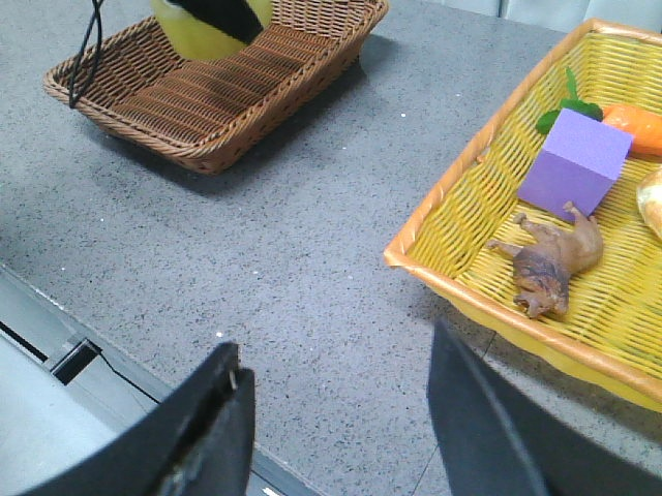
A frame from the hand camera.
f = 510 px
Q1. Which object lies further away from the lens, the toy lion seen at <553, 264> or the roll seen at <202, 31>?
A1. The roll

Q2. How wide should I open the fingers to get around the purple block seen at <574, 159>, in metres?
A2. 0.057m

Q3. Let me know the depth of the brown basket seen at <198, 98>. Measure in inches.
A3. 23.0in

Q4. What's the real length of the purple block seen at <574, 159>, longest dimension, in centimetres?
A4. 8.2cm

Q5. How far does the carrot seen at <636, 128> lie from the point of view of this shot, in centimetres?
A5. 45.3cm

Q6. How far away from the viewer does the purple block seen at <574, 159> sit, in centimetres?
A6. 39.5cm

